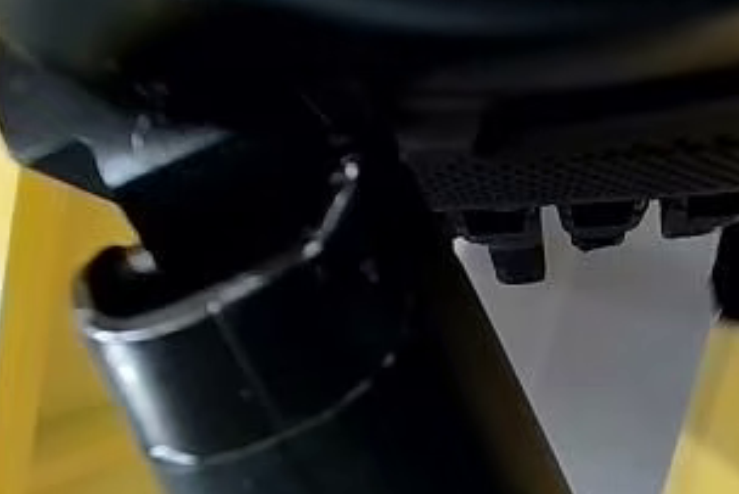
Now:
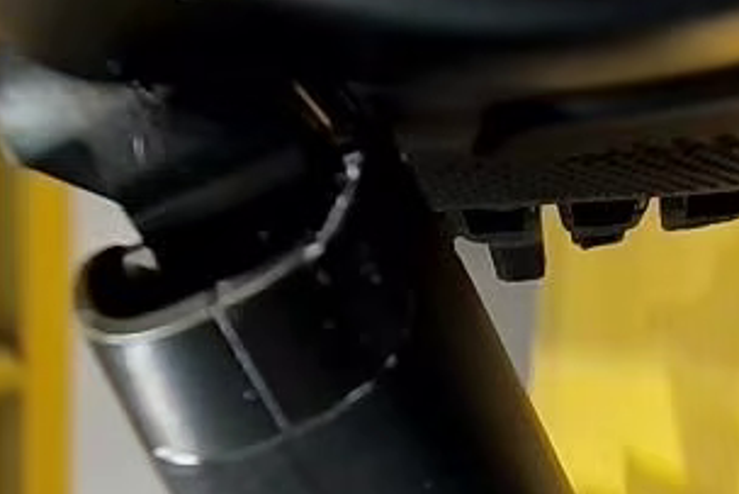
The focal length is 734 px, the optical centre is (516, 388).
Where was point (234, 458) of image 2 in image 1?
on the gripper
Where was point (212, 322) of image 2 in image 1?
on the gripper
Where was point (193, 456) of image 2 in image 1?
on the gripper
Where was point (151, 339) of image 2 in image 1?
on the gripper
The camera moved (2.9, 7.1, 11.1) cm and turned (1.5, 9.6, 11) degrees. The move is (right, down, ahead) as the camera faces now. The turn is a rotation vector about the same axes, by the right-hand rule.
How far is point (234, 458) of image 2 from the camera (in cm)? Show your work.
Same point in image 1: it moves with the camera, so can't triangulate
Depth ≈ 5.7 cm
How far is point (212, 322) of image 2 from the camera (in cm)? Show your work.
Same point in image 1: it moves with the camera, so can't triangulate
Depth ≈ 5.3 cm
